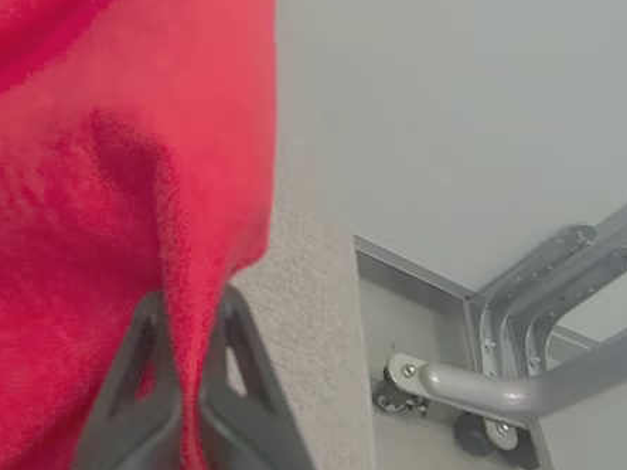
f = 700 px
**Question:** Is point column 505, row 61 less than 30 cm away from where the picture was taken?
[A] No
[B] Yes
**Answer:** A

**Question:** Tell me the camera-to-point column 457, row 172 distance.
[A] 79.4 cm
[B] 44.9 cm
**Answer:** A

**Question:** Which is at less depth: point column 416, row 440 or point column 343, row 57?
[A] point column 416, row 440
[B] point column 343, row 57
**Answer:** B

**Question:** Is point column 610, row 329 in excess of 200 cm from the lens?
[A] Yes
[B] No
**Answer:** B

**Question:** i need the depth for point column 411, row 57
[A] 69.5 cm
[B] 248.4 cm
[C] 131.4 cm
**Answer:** A

